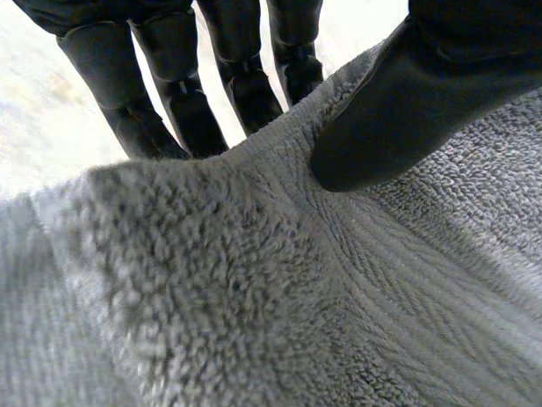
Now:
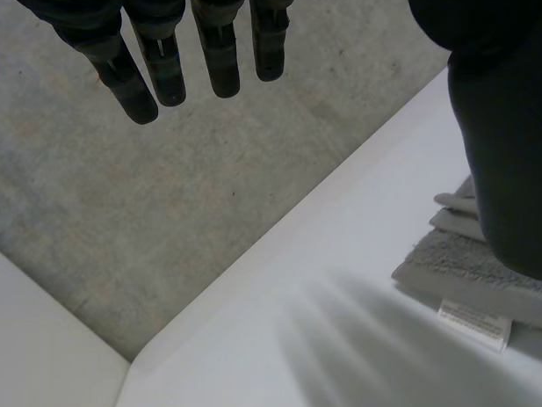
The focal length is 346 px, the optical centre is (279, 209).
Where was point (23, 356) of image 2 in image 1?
out of view
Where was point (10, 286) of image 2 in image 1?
out of view
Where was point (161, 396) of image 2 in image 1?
out of view
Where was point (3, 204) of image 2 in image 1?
out of view
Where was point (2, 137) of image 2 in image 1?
out of view
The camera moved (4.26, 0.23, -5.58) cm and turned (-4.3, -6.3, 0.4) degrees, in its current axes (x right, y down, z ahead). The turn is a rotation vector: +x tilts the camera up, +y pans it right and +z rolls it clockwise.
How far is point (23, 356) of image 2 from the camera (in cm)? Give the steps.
Match in image 1: out of view, so can't triangulate
Depth by eye ≈ 45.1 cm
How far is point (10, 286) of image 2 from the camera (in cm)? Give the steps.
Match in image 1: out of view, so can't triangulate
Depth by eye ≈ 52.4 cm
